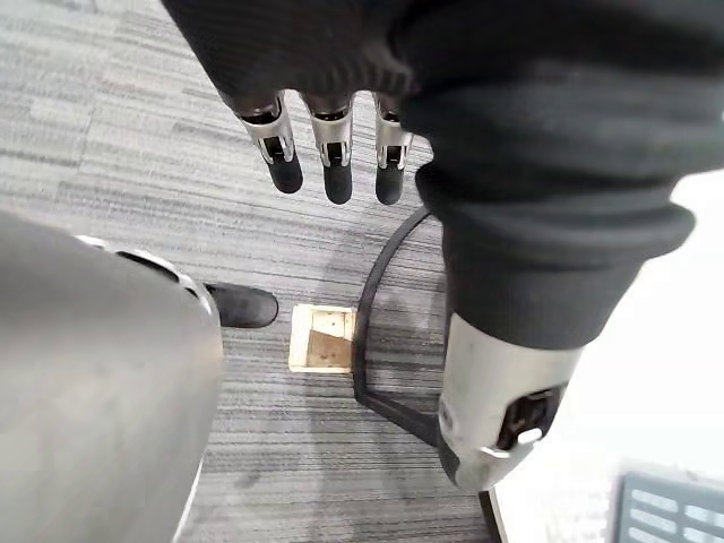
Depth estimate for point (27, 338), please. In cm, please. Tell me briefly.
From where the picture was taken, point (27, 338) is about 10.8 cm away.
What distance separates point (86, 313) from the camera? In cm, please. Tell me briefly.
The distance between the lens and point (86, 313) is 13.3 cm.
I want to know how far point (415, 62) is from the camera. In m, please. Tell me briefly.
In camera coordinates, point (415, 62) has a depth of 0.065 m.
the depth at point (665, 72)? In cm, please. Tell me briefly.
Along the camera's viewing axis, point (665, 72) is 4.9 cm out.
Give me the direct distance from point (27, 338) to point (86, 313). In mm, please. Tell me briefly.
The direct distance between point (27, 338) and point (86, 313) works out to 26 mm.
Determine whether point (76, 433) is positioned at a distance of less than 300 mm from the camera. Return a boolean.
true
